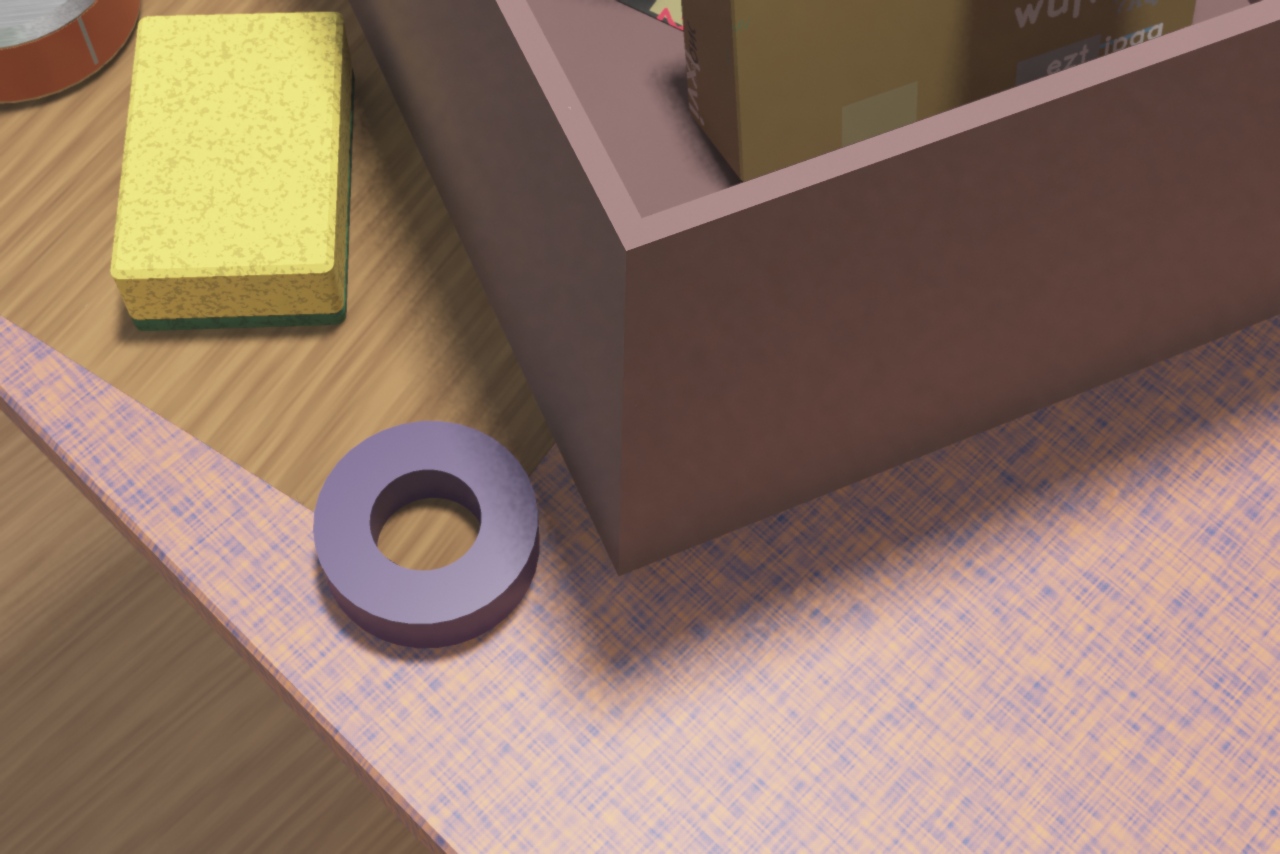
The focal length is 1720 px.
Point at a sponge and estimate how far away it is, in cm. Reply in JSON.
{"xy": [237, 173], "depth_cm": 53.0}
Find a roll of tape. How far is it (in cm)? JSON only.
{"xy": [404, 480], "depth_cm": 50.1}
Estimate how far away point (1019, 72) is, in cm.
57.3
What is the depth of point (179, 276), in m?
0.514
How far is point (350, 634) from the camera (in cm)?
49.5
